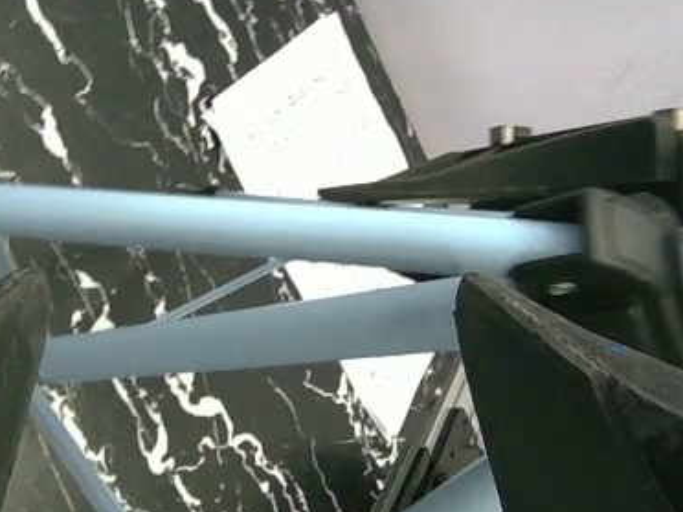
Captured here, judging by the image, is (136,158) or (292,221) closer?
(292,221)

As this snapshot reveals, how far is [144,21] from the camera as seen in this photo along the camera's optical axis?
438 millimetres

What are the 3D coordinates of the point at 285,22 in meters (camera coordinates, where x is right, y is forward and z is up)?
(-0.045, 0.569, 0.189)

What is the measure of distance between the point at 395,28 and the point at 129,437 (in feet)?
1.557

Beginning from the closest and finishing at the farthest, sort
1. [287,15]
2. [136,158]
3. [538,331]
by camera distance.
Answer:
[538,331], [136,158], [287,15]

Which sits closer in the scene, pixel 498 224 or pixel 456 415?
pixel 498 224

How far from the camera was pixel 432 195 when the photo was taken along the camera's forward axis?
0.877 feet

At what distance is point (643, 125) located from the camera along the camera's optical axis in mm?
243

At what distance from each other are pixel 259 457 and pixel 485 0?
44.3cm

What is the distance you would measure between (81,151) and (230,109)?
0.136m

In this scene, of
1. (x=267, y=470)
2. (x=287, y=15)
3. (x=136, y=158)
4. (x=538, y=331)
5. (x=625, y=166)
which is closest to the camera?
(x=538, y=331)

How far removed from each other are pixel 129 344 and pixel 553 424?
6.95 inches

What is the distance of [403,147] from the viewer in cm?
69.7

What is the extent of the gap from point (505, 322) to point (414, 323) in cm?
7.3

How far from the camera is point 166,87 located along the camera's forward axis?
44.5 cm

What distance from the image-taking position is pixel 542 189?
0.257 meters

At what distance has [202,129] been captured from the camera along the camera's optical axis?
0.469 m

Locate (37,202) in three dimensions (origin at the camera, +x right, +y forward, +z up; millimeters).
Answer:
(-74, 169, 13)

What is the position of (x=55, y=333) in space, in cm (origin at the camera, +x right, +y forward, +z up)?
(-14.4, 35.4, -3.9)

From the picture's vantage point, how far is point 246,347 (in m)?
0.223

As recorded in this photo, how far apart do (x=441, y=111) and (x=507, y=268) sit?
591mm

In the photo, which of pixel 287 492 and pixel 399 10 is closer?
pixel 287 492

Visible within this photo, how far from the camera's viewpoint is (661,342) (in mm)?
155
